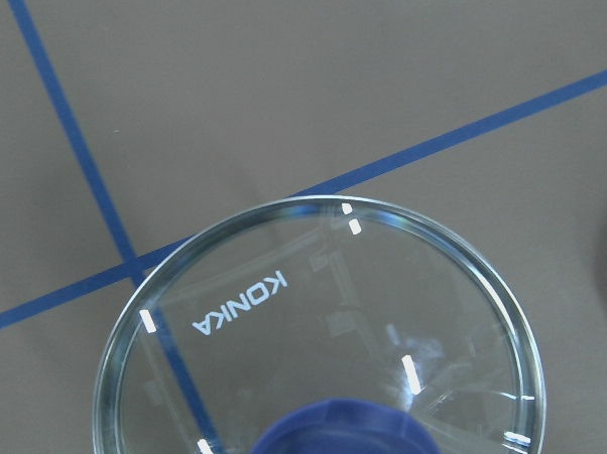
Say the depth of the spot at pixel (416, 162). The camera is separated from the spot at pixel (416, 162) by 32.0 cm.
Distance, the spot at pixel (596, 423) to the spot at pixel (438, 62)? Between the spot at pixel (596, 423) and the spot at pixel (438, 62), the distance is 28.1 cm.
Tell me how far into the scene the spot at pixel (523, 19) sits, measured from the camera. The distance between the camera and the spot at pixel (523, 19) comes out to 31.7 cm.
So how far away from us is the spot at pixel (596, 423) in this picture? From where the picture was taken, the spot at pixel (596, 423) is about 33.4 cm away.
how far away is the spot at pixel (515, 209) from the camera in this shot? The estimated depth of the spot at pixel (515, 209) from the camera is 32.4 cm.
